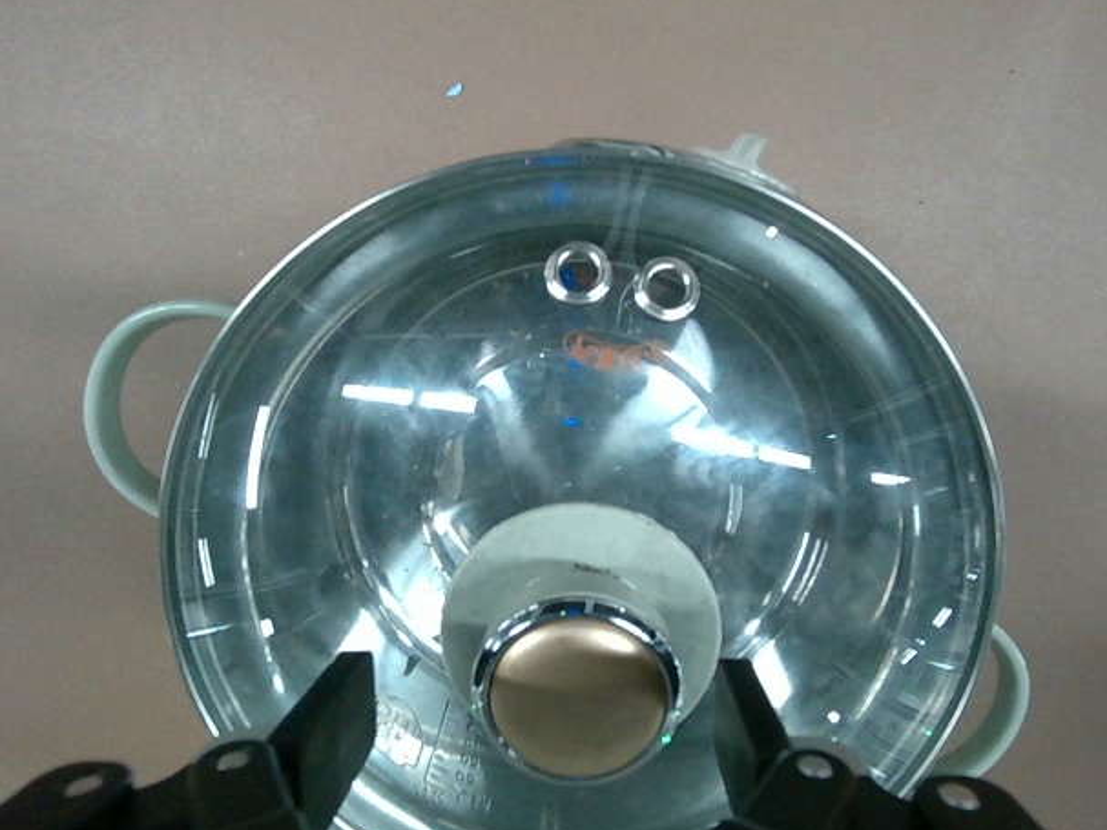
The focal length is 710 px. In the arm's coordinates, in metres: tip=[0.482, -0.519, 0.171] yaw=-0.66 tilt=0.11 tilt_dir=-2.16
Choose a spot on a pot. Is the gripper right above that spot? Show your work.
Pot: pixel (580, 422)
Where the gripper would land: (544, 705)
Offset right in the image ≈ 0.009 m
Offset up in the image ≈ 0.057 m
Image right, in the arm's axes = (cos(yaw), sin(yaw)) = (cos(-0.66), sin(-0.66)) = (0.790, -0.613)
Image up, in the arm's axes = (-sin(yaw), cos(yaw)) = (0.613, 0.790)
Move = offset right × image right + offset up × image up = 0.009 × (0.790, -0.613) + 0.057 × (0.613, 0.790) = (0.042, 0.040) m
Target = tip + move = (0.482, -0.519) + (0.042, 0.040) = (0.524, -0.479) m
Distance to move = √(0.042² + 0.040²) = 0.058 m
Lined up (within 0.02 m)? 0.058 ≥ 0.02, so no
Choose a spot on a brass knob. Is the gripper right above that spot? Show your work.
Brass knob: pixel (580, 699)
Where the gripper would land: (544, 705)
Offset right in the image ≈ 0.008 m
Offset up in the image ≈ 0.014 m
Image right, in the arm's axes = (cos(yaw), sin(yaw)) = (cos(-0.66), sin(-0.66)) = (0.790, -0.613)
Image up, in the arm's axes = (-sin(yaw), cos(yaw)) = (0.613, 0.790)
Move = offset right × image right + offset up × image up = 0.008 × (0.790, -0.613) + 0.014 × (0.613, 0.790) = (0.015, 0.006) m
Target = tip + move = (0.482, -0.519) + (0.015, 0.006) = (0.497, -0.513) m
Distance to move = √(0.015² + 0.006²) = 0.016 m
Lined up (within 0.02 m)? 0.016 < 0.02, so yes
